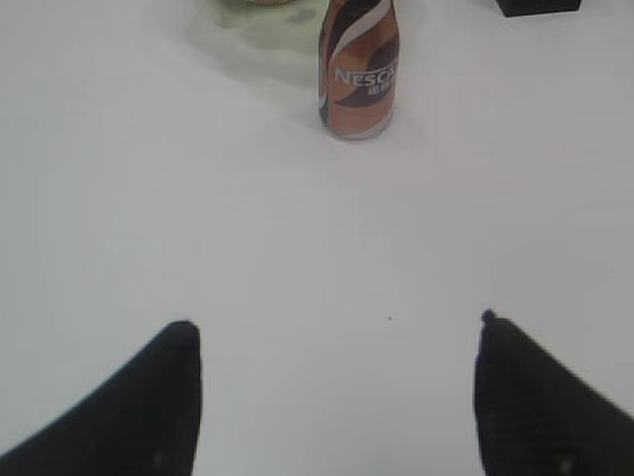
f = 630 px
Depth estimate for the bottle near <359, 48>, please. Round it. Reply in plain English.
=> The distance between the lens and the bottle near <359, 48> is 41 cm.
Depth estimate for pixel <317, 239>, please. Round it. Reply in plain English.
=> The distance between the lens and pixel <317, 239> is 43 cm.
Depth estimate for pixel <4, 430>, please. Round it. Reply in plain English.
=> The distance between the lens and pixel <4, 430> is 36 cm.
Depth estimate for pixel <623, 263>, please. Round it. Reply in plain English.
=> The distance between the lens and pixel <623, 263> is 41 cm.
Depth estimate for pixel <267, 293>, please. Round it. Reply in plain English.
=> The distance between the lens and pixel <267, 293> is 40 cm.
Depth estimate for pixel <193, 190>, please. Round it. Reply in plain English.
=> The distance between the lens and pixel <193, 190> is 45 cm.
